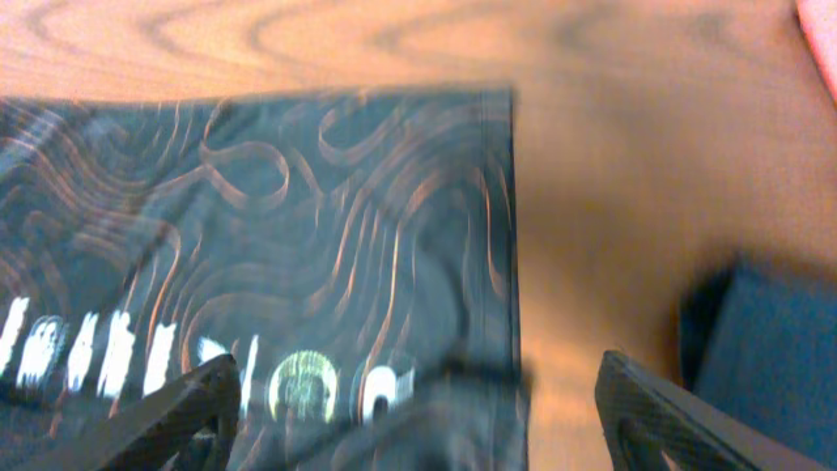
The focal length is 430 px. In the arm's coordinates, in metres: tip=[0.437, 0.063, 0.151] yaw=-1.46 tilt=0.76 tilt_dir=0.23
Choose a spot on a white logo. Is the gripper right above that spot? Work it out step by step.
White logo: at (83, 346)
Where the gripper would land: (445, 381)
Gap right in the image ≈ -0.235 m
Gap up in the image ≈ 0.018 m
Image right, in the arm's axes = (cos(yaw), sin(yaw)) = (cos(-1.46), sin(-1.46)) = (0.111, -0.994)
Image up, in the arm's axes = (-sin(yaw), cos(yaw)) = (0.994, 0.111)
Move = gap right × image right + gap up × image up = -0.235 × (0.111, -0.994) + 0.018 × (0.994, 0.111) = (-0.008, 0.236) m
New position = tip + move = (0.437, 0.063) + (-0.008, 0.236) = (0.429, 0.299) m
Distance to move = √((-0.008)² + 0.236²) = 0.236 m
Lined up (within 0.02 m)? 0.236 ≥ 0.02, so no
